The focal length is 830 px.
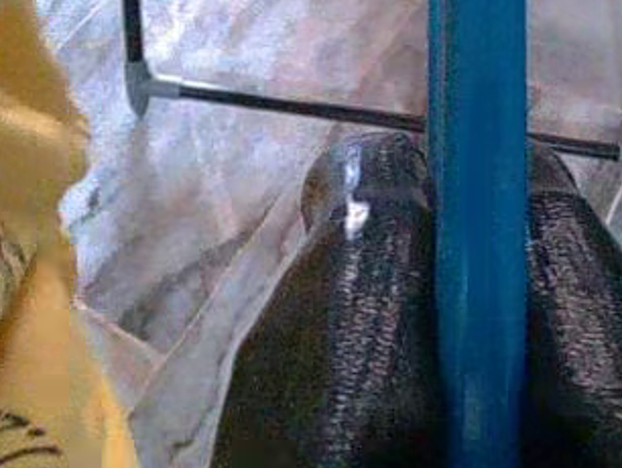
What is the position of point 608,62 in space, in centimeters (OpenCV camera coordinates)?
(34.6, -19.8, 91.0)

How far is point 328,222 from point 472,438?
0.024m

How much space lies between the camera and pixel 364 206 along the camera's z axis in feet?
0.252

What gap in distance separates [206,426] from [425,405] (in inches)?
28.82

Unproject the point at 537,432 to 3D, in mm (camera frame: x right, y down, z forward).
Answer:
(17, 15, 61)

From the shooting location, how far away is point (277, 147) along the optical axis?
86.8 cm

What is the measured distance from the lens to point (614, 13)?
0.935 m

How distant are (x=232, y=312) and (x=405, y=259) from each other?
74.5 centimetres

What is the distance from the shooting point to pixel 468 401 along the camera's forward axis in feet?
0.207

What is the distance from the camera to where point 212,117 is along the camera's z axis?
0.880 m

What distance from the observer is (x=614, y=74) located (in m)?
0.905

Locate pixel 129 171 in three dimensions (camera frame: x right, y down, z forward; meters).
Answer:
(-0.182, -0.065, 0.858)

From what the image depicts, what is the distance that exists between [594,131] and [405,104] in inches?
8.34

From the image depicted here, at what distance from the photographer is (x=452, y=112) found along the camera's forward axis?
2.58 inches

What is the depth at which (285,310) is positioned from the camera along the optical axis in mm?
69

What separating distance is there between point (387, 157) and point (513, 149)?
0.93 inches

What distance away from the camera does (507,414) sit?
0.063 m

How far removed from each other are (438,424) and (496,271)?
0.012m
